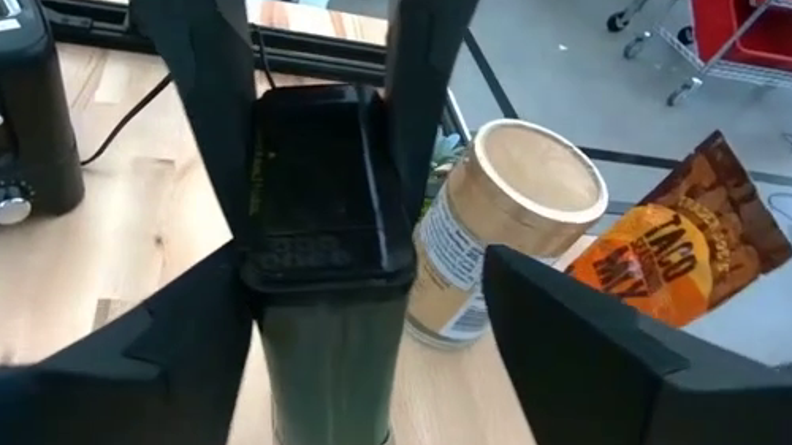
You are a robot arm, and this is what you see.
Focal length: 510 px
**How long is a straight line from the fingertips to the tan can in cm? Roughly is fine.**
The distance separating the tan can from the fingertips is 11 centimeters.

